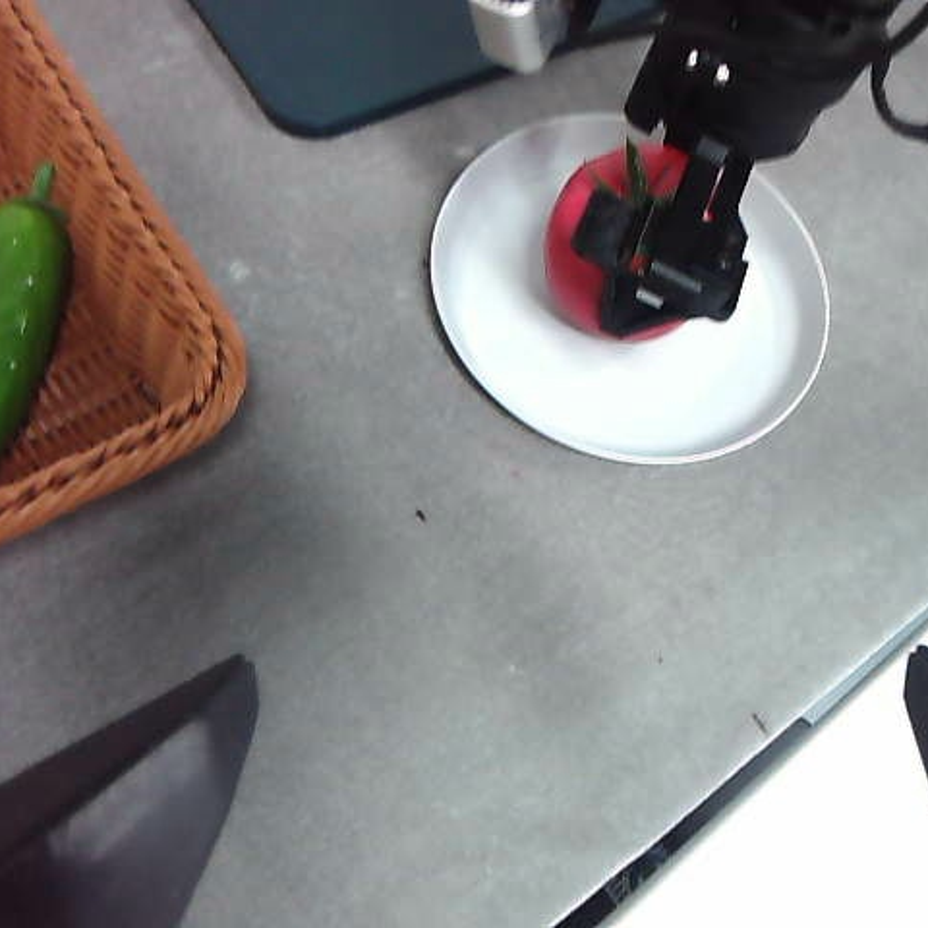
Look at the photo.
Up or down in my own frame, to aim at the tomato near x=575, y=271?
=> up
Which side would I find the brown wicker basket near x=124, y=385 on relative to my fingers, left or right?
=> left
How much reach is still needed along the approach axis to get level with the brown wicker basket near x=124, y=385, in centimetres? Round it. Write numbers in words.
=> twenty-three centimetres
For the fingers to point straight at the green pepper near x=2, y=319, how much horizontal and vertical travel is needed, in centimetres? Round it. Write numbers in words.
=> left twenty-one centimetres, up one centimetre
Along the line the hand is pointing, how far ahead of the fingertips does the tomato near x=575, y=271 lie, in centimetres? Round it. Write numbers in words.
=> twenty-seven centimetres
